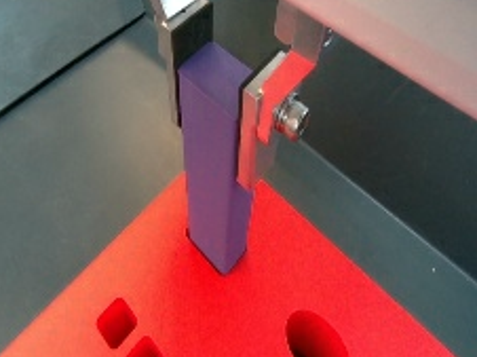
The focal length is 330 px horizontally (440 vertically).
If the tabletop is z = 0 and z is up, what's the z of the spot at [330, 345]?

3.8 cm.

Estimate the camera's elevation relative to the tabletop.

22.8 cm.

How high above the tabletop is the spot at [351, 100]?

4.7 cm.

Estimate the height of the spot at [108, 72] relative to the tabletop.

0.0 cm.

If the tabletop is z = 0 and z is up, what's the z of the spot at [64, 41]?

1.6 cm.

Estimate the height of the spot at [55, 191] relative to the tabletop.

0.0 cm.

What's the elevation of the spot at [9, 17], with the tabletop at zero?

4.2 cm.

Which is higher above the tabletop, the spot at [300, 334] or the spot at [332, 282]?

The spot at [332, 282].

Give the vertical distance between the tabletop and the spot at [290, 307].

4.9 cm.

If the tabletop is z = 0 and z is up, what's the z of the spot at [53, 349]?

5.0 cm.

